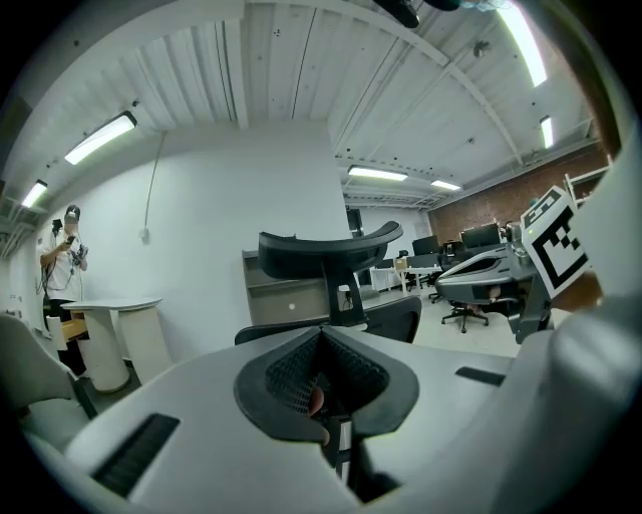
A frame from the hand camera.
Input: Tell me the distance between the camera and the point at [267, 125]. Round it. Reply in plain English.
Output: Maybe 1.4 metres.
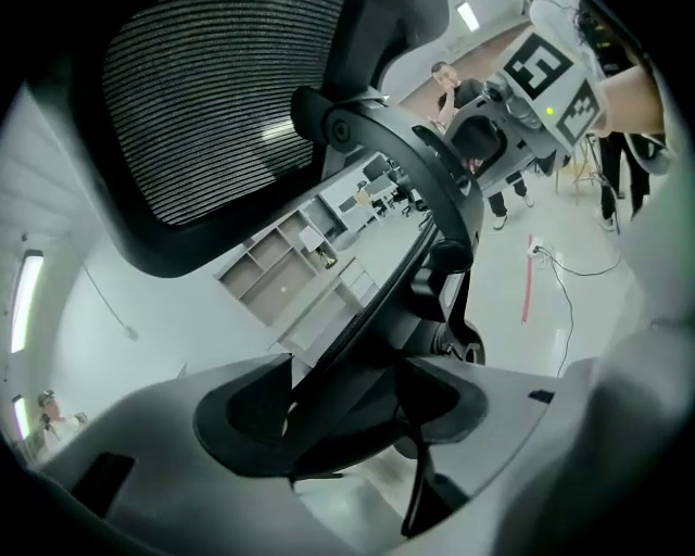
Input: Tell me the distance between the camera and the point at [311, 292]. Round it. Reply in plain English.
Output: Maybe 1.2 metres.
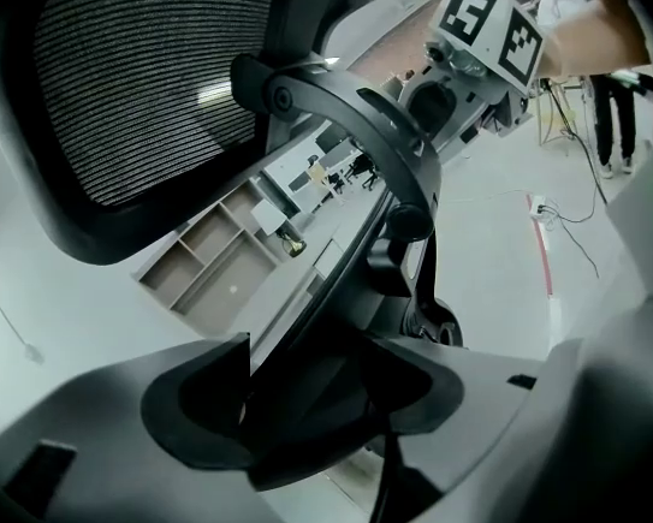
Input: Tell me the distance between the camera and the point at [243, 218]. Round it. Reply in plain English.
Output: Maybe 1.1 metres.
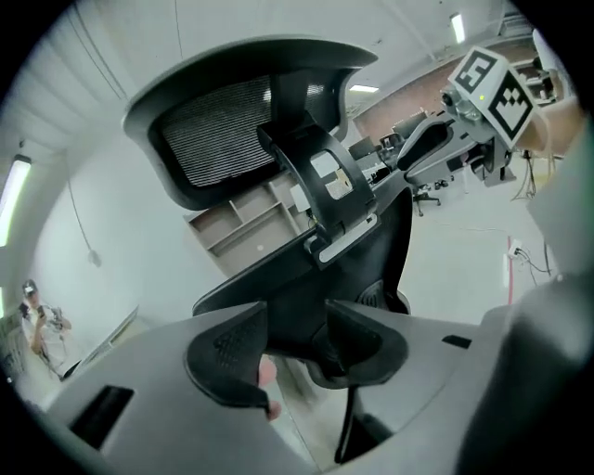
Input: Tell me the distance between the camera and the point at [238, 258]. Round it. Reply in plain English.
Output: Maybe 1.0 metres.
